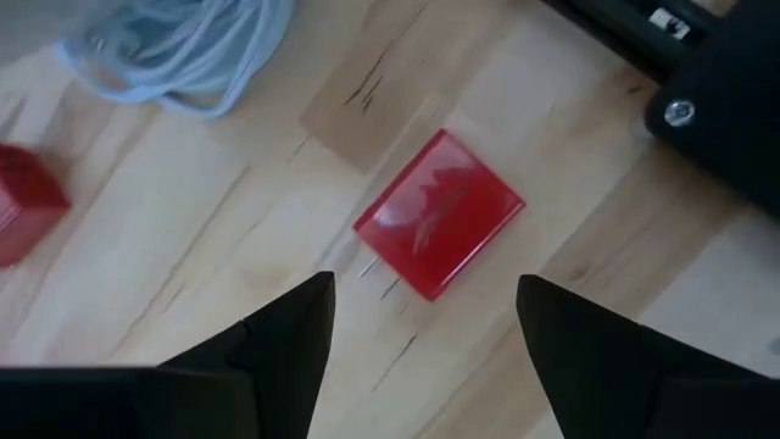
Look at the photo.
Prompt: Nearest to the fingers out of the red charger-like block at pixel x=33, y=201 and the glossy red plastic plug block at pixel x=445, y=206? Reply in plain English.
Response: From the fingertips, the nearer of the red charger-like block at pixel x=33, y=201 and the glossy red plastic plug block at pixel x=445, y=206 is the glossy red plastic plug block.

